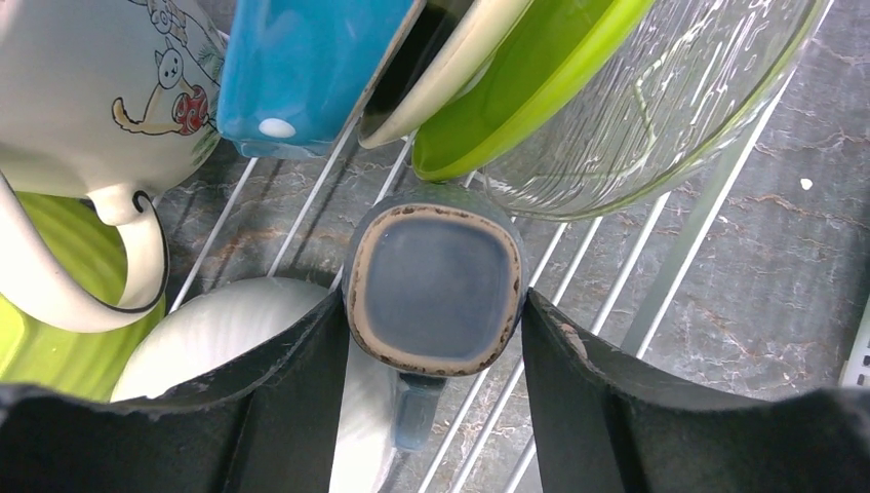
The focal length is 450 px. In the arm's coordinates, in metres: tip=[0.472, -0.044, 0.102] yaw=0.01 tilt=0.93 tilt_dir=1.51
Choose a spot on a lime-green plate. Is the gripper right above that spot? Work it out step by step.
Lime-green plate: pixel (569, 33)
Going straight down, the gripper lands at: (436, 303)
Gap right in the picture ~ 0.028 m
Gap up in the picture ~ 0.068 m
Picture right, in the arm's axes = (cos(yaw), sin(yaw)) = (cos(0.01), sin(0.01)) = (1.000, 0.010)
Picture up, in the arm's axes = (-sin(yaw), cos(yaw)) = (-0.010, 1.000)
Move = gap right * picture right + gap up * picture up = 0.028 * (1.000, 0.010) + 0.068 * (-0.010, 1.000) = (0.027, 0.068) m
Goal = tip + move = (0.472, -0.044) + (0.027, 0.068) = (0.499, 0.024) m
Distance to move = sqrt(0.027**2 + 0.068**2) = 0.073 m
Lined up (within 0.02 m)? 0.073 >= 0.02, so no
